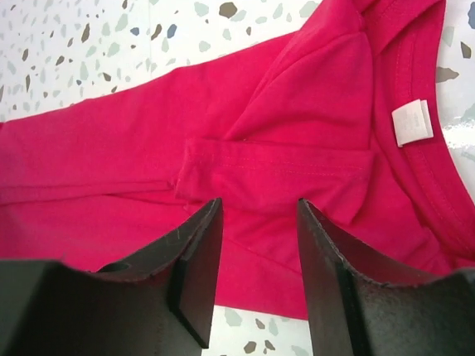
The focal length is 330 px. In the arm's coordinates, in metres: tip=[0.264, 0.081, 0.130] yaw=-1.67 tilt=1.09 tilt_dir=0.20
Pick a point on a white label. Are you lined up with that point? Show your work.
White label: pixel (413, 125)
Where the gripper would land if lowered vertically: (331, 209)
Offset right in the image ≈ 0.061 m
Offset up in the image ≈ 0.054 m
Image right, in the arm's axes = (cos(yaw), sin(yaw)) = (cos(-1.67), sin(-1.67)) = (-0.099, -0.995)
Image up, in the arm's axes = (-sin(yaw), cos(yaw)) = (0.995, -0.099)
Move = offset right × image right + offset up × image up = 0.061 × (-0.099, -0.995) + 0.054 × (0.995, -0.099) = (0.048, -0.066) m
Goal = tip + move = (0.264, 0.081) + (0.048, -0.066) = (0.312, 0.015) m
Length of the move = √(0.048² + (-0.066)²) = 0.082 m
Lined up (within 0.02 m)? 0.082 ≥ 0.02, so no
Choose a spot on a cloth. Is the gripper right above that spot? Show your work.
Cloth: pixel (274, 123)
Where the gripper would land if lowered vertically: (331, 209)
Offset right in the image ≈ -0.041 m
Offset up in the image ≈ 0.068 m
Image right, in the arm's axes = (cos(yaw), sin(yaw)) = (cos(-1.67), sin(-1.67)) = (-0.099, -0.995)
Image up, in the arm's axes = (-sin(yaw), cos(yaw)) = (0.995, -0.099)
Move = offset right × image right + offset up × image up = -0.041 × (-0.099, -0.995) + 0.068 × (0.995, -0.099) = (0.072, 0.034) m
Goal = tip + move = (0.264, 0.081) + (0.072, 0.034) = (0.336, 0.115) m
Length of the move = √(0.072² + 0.034²) = 0.080 m
Lined up (within 0.02 m)? 0.080 ≥ 0.02, so no
